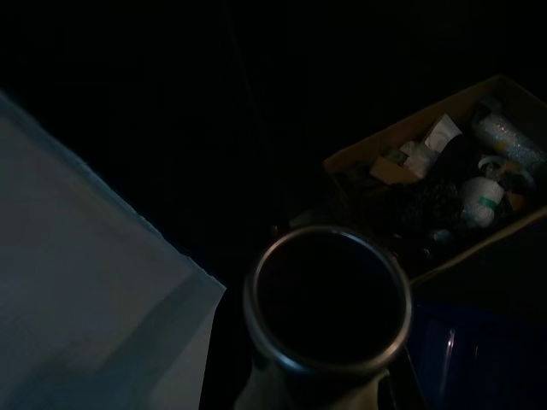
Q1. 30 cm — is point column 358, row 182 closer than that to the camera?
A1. No

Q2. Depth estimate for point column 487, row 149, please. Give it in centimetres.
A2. 63.6 cm

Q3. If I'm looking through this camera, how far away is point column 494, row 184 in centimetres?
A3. 53.5 cm

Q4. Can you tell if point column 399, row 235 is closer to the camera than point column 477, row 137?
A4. Yes

